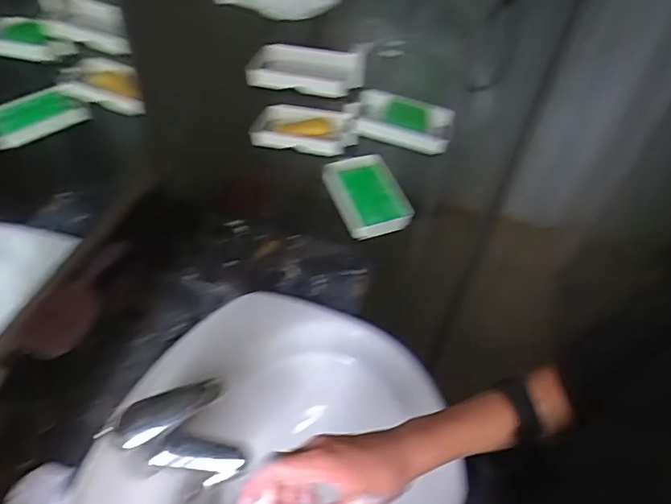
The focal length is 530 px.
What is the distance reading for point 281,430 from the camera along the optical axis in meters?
0.73

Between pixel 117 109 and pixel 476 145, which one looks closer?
pixel 117 109

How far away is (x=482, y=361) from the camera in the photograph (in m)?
1.26

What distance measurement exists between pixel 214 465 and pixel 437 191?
2.099 feet

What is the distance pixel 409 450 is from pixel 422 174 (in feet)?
1.95

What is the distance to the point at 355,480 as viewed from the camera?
0.43 m

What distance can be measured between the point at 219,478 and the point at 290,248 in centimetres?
42.9

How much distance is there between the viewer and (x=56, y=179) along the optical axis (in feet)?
5.25

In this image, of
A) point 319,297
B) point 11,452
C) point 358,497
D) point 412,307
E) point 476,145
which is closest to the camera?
point 358,497

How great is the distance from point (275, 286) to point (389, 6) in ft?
2.32

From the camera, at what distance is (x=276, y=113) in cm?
80.8

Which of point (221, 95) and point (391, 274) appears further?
point (391, 274)

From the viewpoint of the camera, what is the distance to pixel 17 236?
850 millimetres

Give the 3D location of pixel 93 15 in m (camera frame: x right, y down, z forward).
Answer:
(-0.354, -0.345, 0.771)

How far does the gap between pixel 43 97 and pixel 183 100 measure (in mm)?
254

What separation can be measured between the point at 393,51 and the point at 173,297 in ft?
2.70

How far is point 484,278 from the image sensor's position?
46.82 inches

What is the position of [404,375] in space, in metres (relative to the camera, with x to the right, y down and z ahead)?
(0.100, 0.179, 0.766)

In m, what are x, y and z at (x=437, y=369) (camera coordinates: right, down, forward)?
(0.241, 0.280, 1.252)

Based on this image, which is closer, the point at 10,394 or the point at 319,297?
the point at 10,394

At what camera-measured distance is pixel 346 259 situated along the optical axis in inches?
36.03

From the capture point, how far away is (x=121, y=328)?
2.509ft

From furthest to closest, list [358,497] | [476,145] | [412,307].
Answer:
[412,307] → [476,145] → [358,497]
